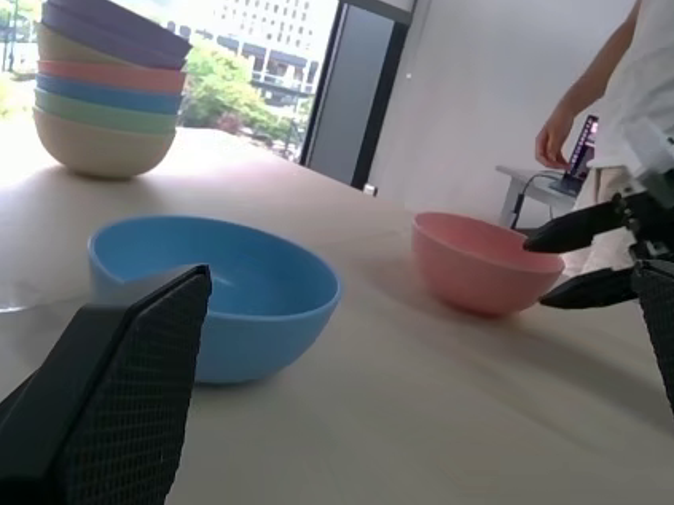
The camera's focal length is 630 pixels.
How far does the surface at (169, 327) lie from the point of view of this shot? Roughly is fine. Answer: 9 centimetres
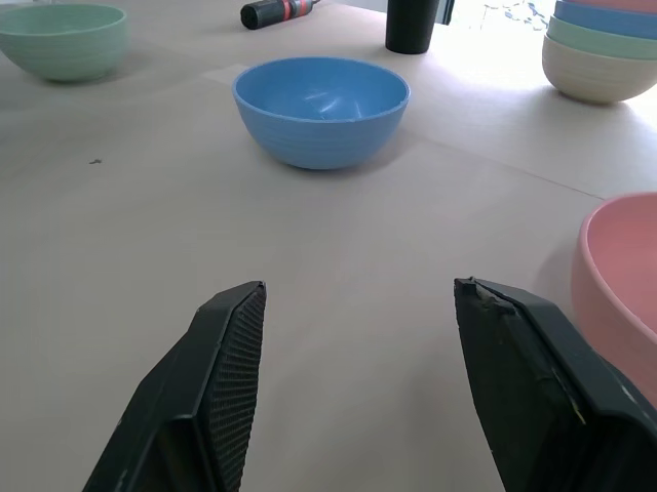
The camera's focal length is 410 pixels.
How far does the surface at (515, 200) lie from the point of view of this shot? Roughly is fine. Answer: 28 centimetres
